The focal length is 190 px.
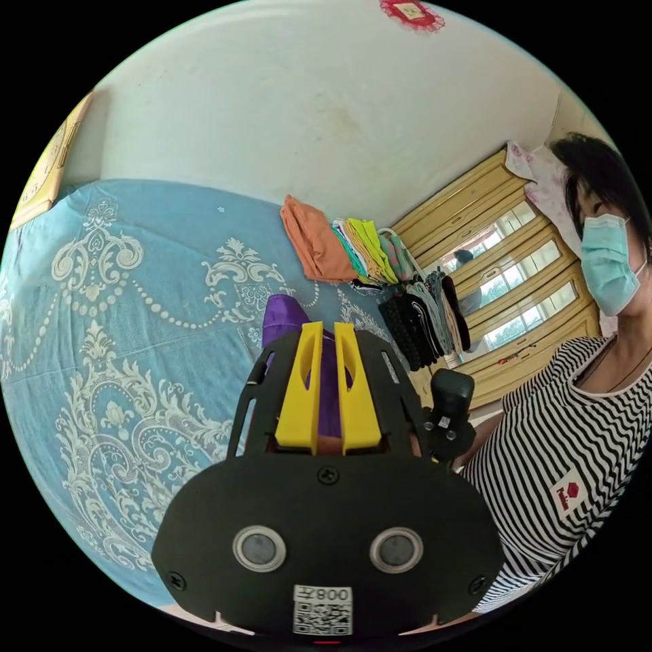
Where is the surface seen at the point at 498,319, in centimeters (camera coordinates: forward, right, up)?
(128.3, 150.9, 10.7)

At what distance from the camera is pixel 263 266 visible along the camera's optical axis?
557 mm

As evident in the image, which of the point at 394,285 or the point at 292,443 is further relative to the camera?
the point at 394,285

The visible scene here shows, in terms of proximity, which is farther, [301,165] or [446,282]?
[446,282]

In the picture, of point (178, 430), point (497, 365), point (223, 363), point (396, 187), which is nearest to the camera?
point (178, 430)

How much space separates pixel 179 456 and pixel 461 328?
115.3 cm

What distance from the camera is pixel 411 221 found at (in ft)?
4.858

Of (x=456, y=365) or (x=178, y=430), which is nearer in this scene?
(x=178, y=430)

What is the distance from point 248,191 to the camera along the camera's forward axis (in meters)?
0.635

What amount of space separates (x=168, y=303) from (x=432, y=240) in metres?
1.820

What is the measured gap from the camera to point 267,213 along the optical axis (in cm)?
68.7

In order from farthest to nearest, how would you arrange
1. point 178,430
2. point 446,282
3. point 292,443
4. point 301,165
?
point 446,282, point 301,165, point 178,430, point 292,443

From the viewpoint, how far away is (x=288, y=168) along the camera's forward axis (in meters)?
0.630

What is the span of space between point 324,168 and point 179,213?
681mm

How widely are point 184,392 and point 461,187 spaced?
2.156 m

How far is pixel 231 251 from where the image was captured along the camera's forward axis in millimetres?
487

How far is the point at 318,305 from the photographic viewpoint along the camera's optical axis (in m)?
0.669

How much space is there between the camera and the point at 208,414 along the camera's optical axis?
28.9 centimetres

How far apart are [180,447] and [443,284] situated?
1155 millimetres

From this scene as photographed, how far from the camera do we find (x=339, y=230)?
3.102 ft

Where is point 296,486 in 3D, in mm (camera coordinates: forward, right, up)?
(44, -9, -45)

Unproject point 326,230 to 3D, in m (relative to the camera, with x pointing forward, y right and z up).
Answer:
(0.789, -0.009, 0.453)

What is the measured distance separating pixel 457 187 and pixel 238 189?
1.742 meters
